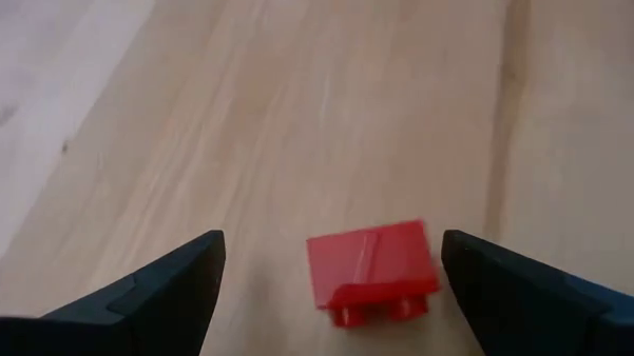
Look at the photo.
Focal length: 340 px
<question>Side of the red block with respect to the end effector: left or right?</question>
<answer>right</answer>
